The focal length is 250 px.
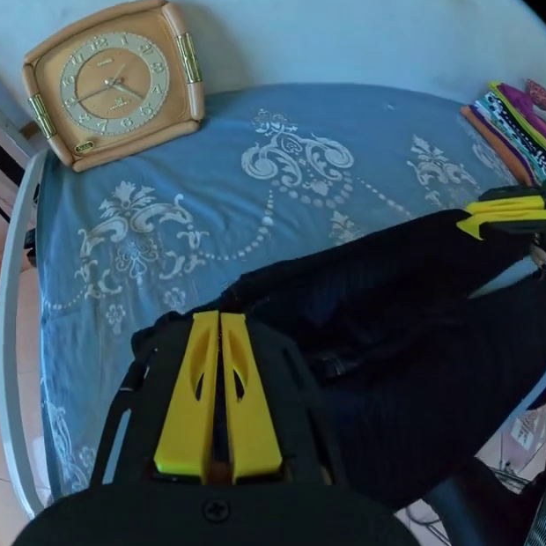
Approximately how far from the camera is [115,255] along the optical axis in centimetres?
39.9

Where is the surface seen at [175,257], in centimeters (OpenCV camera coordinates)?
(-16.5, -3.0, 40.5)

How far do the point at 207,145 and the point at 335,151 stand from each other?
0.280 meters

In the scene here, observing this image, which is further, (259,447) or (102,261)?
(102,261)

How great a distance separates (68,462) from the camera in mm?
231

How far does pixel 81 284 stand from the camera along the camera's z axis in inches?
14.52

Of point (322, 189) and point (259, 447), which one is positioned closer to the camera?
point (259, 447)

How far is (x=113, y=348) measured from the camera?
13.01 inches

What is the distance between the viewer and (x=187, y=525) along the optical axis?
0.032 metres

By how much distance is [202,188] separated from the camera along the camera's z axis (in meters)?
0.465

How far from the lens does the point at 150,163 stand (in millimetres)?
492

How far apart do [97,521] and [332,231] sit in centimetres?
46.3

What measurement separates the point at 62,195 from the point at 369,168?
0.702 m

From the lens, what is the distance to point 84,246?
15.75 inches

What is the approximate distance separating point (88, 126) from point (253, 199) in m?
0.446

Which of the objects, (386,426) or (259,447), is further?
(386,426)

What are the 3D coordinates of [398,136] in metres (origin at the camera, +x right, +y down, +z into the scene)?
(0.345, -0.370, 0.585)

